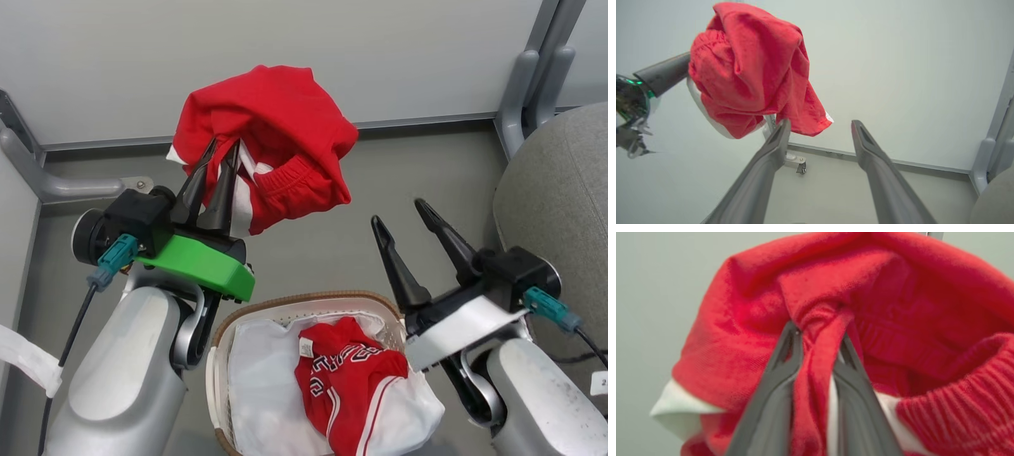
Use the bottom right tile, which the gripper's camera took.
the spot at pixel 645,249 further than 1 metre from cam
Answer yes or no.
no

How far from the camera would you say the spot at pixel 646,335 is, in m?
about 0.526 metres

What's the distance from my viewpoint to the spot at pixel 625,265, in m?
about 0.460 metres

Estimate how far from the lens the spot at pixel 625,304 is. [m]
about 0.487 metres

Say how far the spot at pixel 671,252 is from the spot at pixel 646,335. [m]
about 0.165 metres

